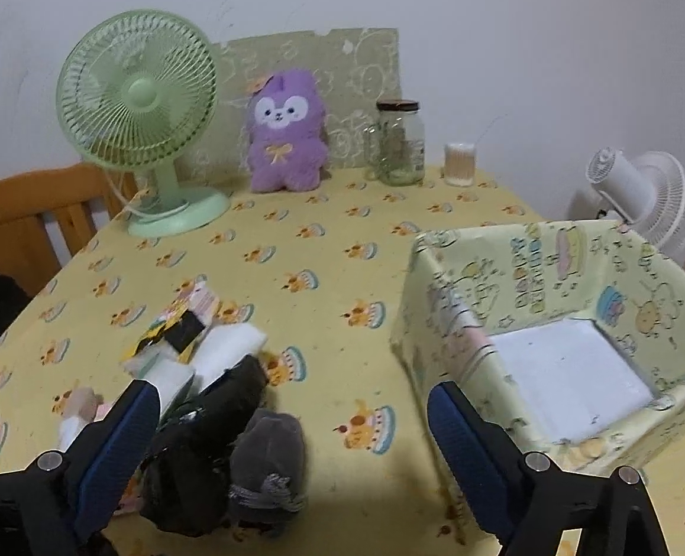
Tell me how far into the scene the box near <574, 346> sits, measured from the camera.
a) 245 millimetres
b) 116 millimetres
a)
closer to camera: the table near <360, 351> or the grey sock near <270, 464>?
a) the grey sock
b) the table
a)
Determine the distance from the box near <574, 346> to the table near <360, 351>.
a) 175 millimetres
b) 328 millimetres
a)
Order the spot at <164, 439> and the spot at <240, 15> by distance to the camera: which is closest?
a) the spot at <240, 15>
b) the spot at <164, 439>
b)
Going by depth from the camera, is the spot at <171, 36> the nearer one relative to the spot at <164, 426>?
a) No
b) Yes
a)
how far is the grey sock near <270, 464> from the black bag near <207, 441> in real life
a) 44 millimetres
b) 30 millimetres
b)
